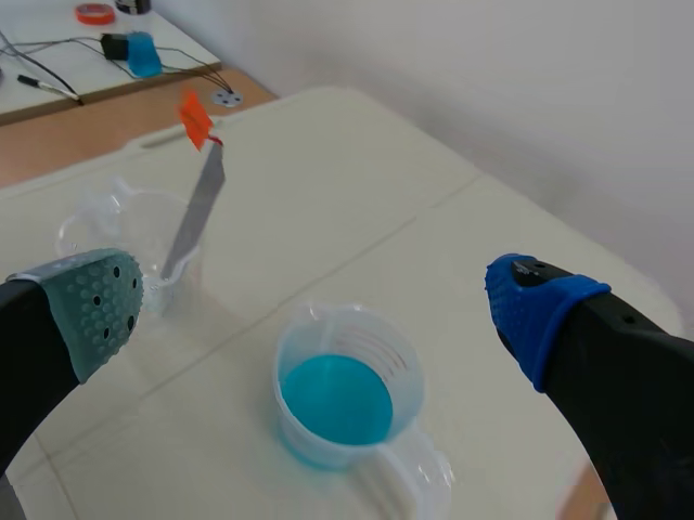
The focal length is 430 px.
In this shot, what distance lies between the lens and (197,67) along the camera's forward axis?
0.992m

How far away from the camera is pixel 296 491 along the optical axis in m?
0.276

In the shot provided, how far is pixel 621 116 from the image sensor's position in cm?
53.2

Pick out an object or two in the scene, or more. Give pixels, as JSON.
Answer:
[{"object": "blue beaker", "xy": [401, 363]}]

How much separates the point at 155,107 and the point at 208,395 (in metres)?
0.777

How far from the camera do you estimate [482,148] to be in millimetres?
691

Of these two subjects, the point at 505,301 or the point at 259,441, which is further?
the point at 259,441

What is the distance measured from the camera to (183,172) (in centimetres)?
45.5

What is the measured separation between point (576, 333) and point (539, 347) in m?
0.011

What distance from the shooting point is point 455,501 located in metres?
0.286

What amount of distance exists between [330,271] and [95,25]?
1060 mm

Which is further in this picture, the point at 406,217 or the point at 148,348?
the point at 406,217

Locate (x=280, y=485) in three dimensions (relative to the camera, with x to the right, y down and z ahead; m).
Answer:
(-0.048, 0.150, 0.277)

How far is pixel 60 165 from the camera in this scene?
2.417 ft

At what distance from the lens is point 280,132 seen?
0.530 metres

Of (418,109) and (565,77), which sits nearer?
(565,77)

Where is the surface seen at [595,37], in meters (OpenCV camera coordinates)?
(0.294, -0.268, 0.510)

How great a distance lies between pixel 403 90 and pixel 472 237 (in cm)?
39.3
